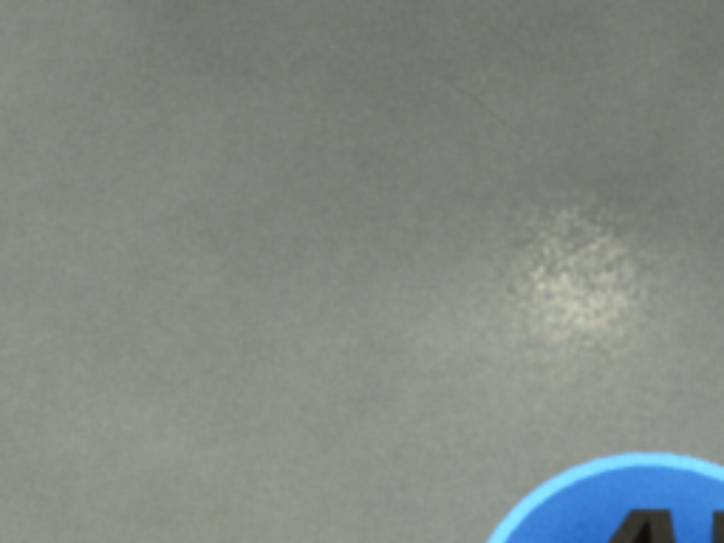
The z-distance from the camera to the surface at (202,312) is 38.7 cm.
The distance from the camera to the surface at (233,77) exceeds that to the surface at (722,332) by 11.2 cm.
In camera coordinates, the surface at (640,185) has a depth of 38.7 cm.
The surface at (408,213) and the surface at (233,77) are 10.9 cm apart.
